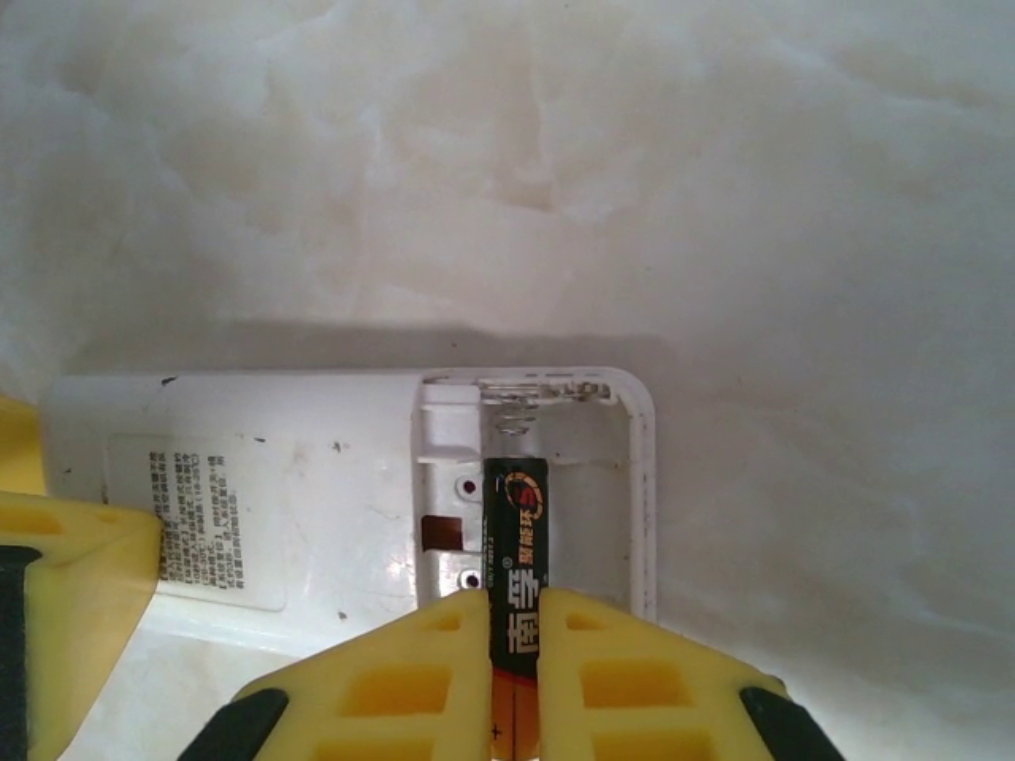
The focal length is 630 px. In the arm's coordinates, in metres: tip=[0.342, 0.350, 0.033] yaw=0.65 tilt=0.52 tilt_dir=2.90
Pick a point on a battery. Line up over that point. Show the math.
Battery: pixel (516, 484)
Spot straight below the gripper: (548, 579)
Gap right in the image ≈ -0.001 m
Gap up in the image ≈ 0.020 m
Image right, in the arm's axes = (cos(yaw), sin(yaw)) = (cos(0.65), sin(0.65)) = (0.796, 0.605)
Image up, in the arm's axes = (-sin(yaw), cos(yaw)) = (-0.605, 0.796)
Move = gap right × image right + gap up × image up = -0.001 × (0.796, 0.605) + 0.020 × (-0.605, 0.796) = (-0.013, 0.015) m
New position = tip + move = (0.342, 0.350) + (-0.013, 0.015) = (0.329, 0.365) m
Length of the move = √((-0.013)² + 0.015²) = 0.01985 m
Lined up before the move (within 0.02 m)? 0.01985 < 0.02, so yes
